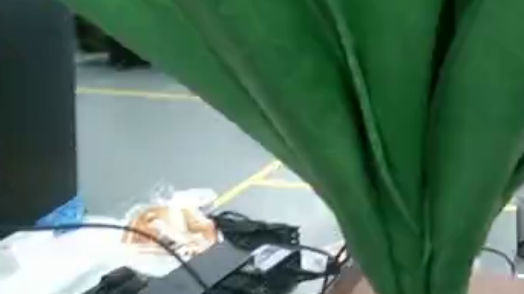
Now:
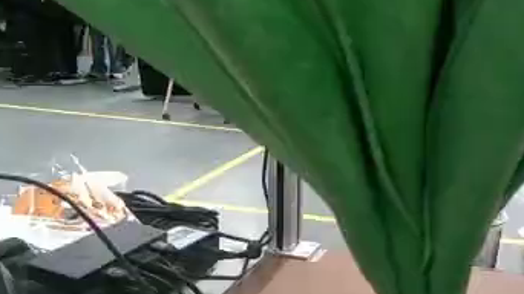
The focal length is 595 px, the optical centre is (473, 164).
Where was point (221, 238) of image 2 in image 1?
[303, 252]
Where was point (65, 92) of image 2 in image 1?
[155, 76]
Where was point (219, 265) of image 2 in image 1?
[301, 286]
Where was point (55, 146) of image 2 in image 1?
[151, 129]
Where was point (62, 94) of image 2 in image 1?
[153, 77]
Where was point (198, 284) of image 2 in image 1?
out of view
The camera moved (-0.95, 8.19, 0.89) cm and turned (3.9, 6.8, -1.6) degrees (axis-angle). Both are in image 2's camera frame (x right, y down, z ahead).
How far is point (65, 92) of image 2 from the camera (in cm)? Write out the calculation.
Same point in image 1: (155, 76)
Lens distortion: too large to triangulate
Estimated depth ≈ 540.4 cm
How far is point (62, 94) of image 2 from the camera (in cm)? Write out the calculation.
Same point in image 1: (153, 77)
Lens distortion: too large to triangulate
Estimated depth ≈ 532.6 cm
